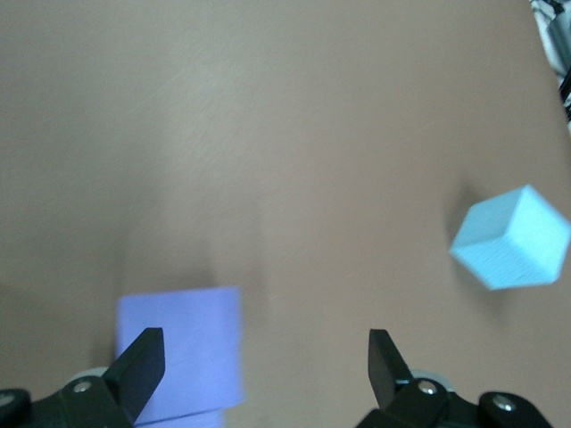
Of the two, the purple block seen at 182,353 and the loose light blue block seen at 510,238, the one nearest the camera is the purple block.
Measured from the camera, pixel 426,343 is 11 in away.
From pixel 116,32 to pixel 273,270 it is 9 in.
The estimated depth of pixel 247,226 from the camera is 10 in.
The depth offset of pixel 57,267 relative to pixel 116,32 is -2 in.
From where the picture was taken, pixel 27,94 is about 9 in away.
